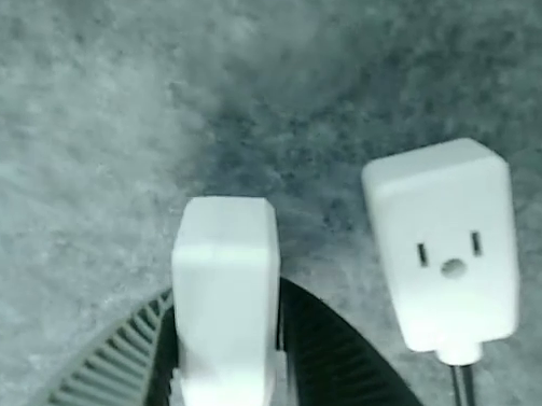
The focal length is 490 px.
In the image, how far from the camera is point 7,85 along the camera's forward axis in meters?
0.134

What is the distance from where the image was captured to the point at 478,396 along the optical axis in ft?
0.499

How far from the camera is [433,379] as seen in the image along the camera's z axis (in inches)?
5.97

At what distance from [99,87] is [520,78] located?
10.9 centimetres

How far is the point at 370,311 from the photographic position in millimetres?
147

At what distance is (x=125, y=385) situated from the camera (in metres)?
0.087

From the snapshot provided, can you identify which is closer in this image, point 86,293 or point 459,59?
point 459,59

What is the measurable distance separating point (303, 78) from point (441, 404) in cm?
10.9

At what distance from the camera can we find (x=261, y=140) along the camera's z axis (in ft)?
0.439

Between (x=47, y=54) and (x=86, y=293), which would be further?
(x=86, y=293)

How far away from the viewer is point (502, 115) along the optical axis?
12.7 cm

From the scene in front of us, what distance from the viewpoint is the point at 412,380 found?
0.152 meters

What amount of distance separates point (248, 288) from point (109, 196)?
6.2cm

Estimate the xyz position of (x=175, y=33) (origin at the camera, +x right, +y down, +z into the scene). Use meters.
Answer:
(-0.025, -0.044, 0.127)

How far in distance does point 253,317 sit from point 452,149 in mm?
61

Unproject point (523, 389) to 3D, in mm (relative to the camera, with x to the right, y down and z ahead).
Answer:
(76, 56, 150)
